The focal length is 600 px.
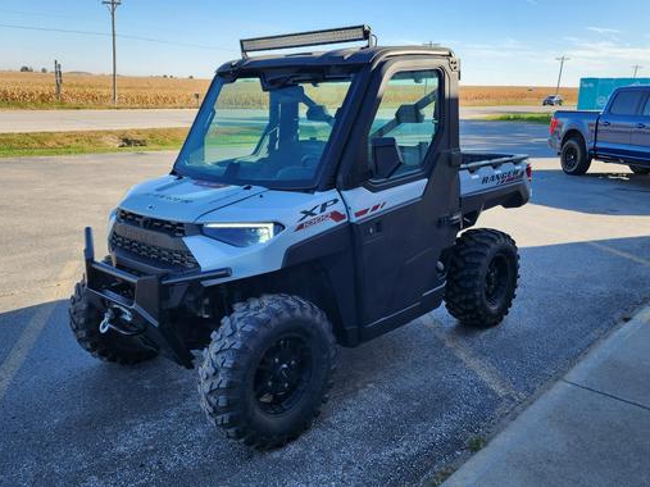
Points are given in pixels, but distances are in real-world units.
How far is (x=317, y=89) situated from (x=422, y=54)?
0.83 meters

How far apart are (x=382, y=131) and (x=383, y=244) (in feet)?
2.35

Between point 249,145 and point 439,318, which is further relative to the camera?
point 439,318

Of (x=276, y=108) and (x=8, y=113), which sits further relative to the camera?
(x=8, y=113)

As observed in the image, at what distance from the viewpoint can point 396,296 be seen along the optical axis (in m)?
4.10

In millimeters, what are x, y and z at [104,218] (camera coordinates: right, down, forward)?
(-3310, -376, 8944)

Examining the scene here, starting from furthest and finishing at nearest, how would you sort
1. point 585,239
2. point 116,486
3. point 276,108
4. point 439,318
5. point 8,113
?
point 8,113, point 585,239, point 439,318, point 276,108, point 116,486

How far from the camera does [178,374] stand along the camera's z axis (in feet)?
14.1

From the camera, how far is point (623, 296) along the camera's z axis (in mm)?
6197

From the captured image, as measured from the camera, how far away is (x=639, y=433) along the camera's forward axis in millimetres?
3632

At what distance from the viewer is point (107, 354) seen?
13.7 feet

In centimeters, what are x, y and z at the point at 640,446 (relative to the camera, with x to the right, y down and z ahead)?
(179, 115, 350)

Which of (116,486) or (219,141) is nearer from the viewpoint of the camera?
(116,486)

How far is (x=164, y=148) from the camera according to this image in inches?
745

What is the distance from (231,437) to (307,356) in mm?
616

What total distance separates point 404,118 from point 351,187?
0.76 metres

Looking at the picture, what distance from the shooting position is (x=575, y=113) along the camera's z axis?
590 inches

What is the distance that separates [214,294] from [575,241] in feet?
21.2

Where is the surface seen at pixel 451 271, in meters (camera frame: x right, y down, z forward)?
(1.03, 0.22, 4.94)

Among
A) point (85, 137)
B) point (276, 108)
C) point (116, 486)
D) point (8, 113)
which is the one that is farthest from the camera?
point (8, 113)

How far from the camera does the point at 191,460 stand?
3280 mm

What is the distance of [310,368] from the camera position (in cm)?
348

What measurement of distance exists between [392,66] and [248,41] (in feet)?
4.13
